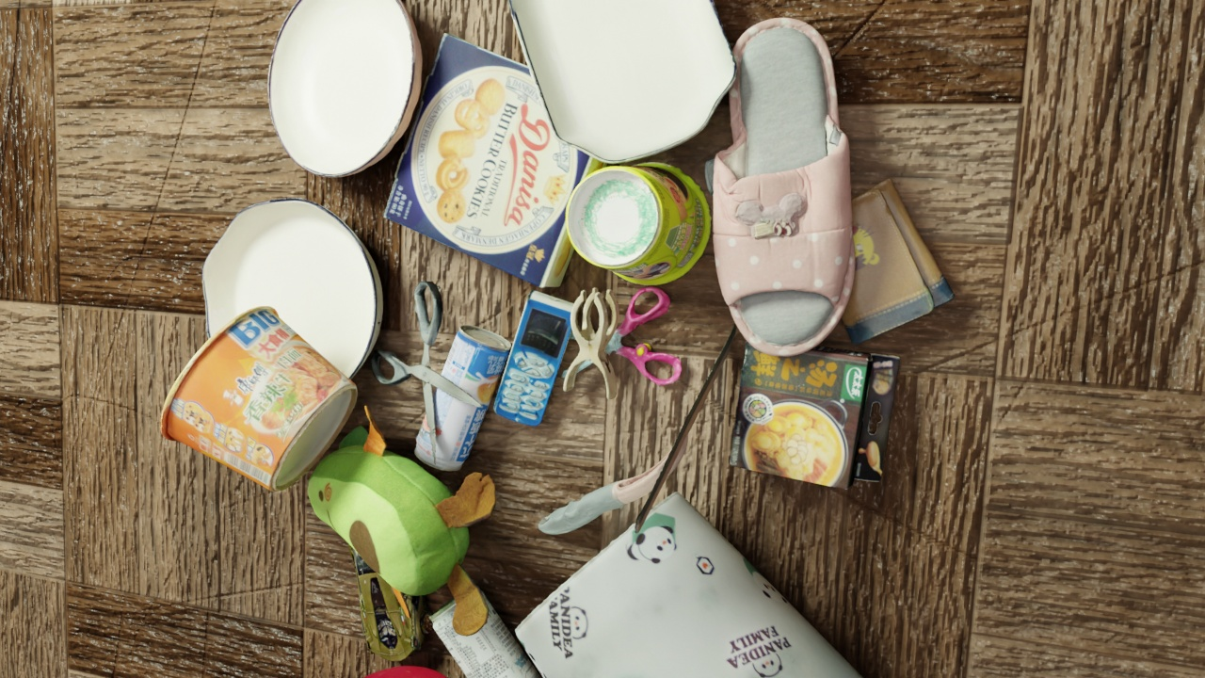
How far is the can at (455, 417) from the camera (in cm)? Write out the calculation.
Edge pixels: (487, 331), (435, 468)
Physical span across the line of sight ≈ 14.2 cm
Apparent span = √((487 − 435)² + (468 − 331)²) = 147 px
Focal length ≈ 860 px
Distance = focal length × physical span ÷ apparent span = 860 × 14.2 ÷ 147 = 83.1 cm
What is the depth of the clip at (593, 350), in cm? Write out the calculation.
Edge pixels: (581, 291), (570, 390)
Physical span across the line of sight ≈ 9.2 cm
Apparent span = √((581 − 570)² + (390 − 291)²) = 100 px
Distance = focal length × physical span ÷ apparent span = 860 × 9.2 ÷ 100 = 79.1 cm
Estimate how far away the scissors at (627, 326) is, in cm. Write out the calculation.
Edge pixels: (565, 372), (682, 371)
Physical span across the line of sight ≈ 10.8 cm
Apparent span = √((682 − 565)² + (372 − 371)²) = 117 px
Distance = focal length × physical span ÷ apparent span = 860 × 10.8 ÷ 117 = 79.4 cm
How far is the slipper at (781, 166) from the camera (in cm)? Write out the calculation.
Edge pixels: (770, 19), (789, 355)
Physical span across the line of sight ≈ 27.2 cm
Apparent span = √((789 − 770)² + (355 − 19)²) = 337 px
Distance = focal length × physical span ÷ apparent span = 860 × 27.2 ÷ 337 = 69.4 cm
